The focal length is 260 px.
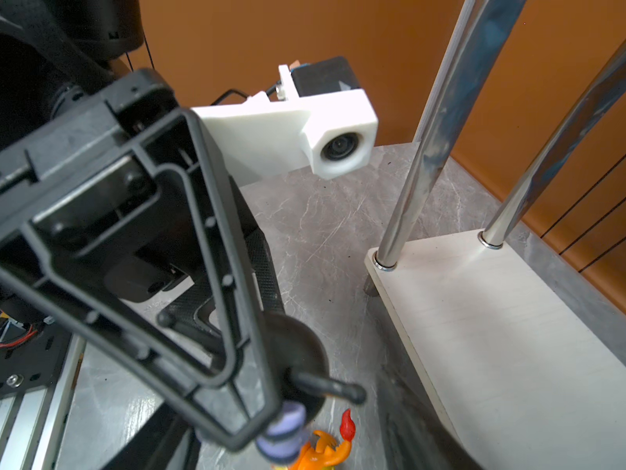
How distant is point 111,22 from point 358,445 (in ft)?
1.17

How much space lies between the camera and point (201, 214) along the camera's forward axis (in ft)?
0.23

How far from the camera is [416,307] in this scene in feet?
1.00

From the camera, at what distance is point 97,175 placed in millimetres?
67

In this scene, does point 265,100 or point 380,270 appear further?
point 380,270

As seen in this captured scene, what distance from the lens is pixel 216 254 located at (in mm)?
71

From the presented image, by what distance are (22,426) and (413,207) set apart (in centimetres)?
44.4

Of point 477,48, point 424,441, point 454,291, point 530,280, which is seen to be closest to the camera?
point 424,441

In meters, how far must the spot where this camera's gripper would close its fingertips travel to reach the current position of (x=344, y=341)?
0.26

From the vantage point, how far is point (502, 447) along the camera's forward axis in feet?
0.76

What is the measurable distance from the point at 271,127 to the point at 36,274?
90 millimetres

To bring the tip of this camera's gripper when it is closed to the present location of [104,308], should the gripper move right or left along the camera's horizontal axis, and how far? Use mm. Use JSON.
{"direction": "left", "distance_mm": 44}

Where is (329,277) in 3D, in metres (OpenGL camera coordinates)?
(0.022, -0.059, -0.397)

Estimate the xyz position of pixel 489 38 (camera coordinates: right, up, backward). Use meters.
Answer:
(0.111, 0.117, -0.174)

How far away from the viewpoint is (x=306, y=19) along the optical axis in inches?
18.13

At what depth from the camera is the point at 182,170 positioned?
0.233 feet

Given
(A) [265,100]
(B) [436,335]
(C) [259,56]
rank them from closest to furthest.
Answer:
(A) [265,100] → (B) [436,335] → (C) [259,56]

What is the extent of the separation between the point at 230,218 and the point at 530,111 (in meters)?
0.63

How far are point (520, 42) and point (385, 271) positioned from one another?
488mm

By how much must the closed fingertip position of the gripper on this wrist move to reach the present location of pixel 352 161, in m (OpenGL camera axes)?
(0.028, 0.082, -0.037)

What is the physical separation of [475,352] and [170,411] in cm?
29.8

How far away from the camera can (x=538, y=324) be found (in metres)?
0.31

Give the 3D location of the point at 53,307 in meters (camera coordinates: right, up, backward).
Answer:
(-0.064, -0.017, -0.060)

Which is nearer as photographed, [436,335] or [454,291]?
[436,335]

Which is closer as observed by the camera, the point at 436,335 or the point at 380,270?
the point at 436,335

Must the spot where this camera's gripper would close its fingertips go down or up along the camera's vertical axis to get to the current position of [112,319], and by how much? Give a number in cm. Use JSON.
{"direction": "up", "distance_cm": 2.8}

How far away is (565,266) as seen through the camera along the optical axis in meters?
0.46
